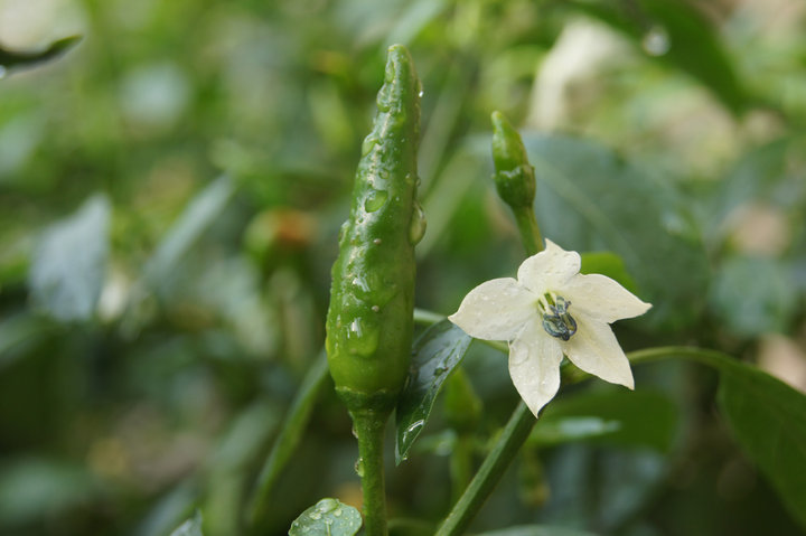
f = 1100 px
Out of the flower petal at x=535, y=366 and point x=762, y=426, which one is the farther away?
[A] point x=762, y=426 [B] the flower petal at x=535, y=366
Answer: A
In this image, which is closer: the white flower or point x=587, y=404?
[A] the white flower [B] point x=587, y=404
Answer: A
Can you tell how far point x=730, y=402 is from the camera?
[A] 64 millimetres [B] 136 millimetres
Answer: B
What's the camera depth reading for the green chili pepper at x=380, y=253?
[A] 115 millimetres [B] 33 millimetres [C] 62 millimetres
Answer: A
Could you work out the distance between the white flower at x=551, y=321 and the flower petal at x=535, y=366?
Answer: 5 millimetres
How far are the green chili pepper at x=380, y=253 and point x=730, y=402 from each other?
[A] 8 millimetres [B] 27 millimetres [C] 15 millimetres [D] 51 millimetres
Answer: D
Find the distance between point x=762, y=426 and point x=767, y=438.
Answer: 2 millimetres
